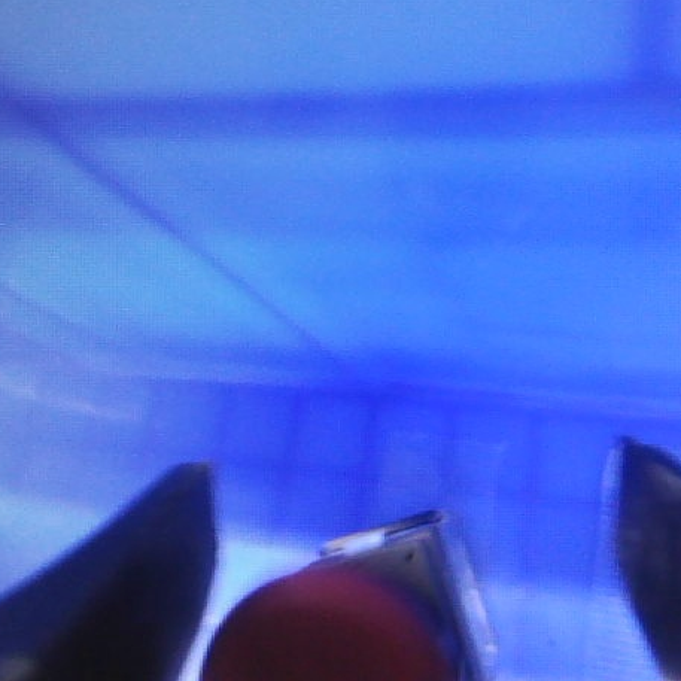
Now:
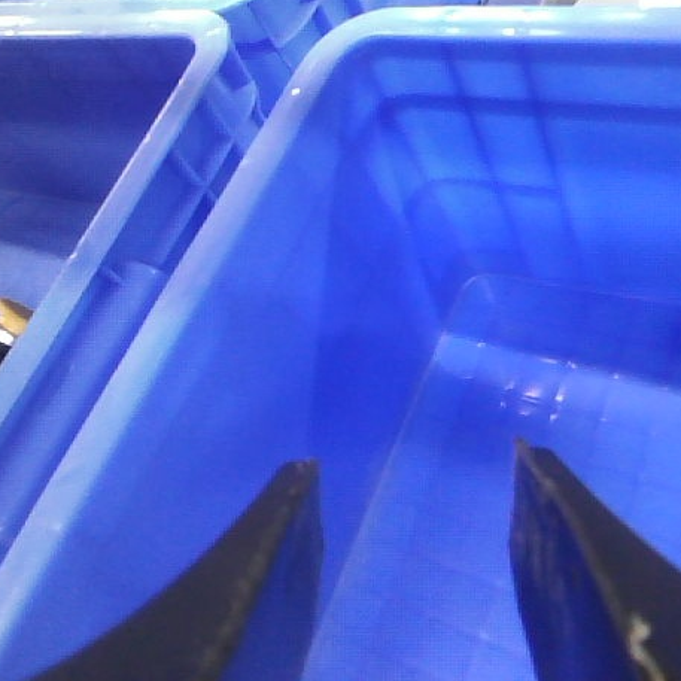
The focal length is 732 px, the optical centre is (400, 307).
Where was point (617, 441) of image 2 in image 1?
hidden
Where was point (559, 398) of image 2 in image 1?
hidden
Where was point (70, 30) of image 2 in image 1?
out of view
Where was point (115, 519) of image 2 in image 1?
out of view
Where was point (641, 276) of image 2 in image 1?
[210, 356]
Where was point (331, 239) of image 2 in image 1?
out of view
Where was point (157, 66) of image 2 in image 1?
out of view
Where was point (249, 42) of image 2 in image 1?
out of view
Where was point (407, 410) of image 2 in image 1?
out of view
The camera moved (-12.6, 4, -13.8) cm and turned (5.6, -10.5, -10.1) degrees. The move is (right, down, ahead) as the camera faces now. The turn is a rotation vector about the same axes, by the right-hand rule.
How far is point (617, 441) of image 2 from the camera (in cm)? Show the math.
Match in image 1: hidden, so can't triangulate
Depth by eye ~ 32.4 cm
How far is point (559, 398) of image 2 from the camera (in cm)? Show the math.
Match in image 1: hidden, so can't triangulate
Depth by eye ~ 34.2 cm
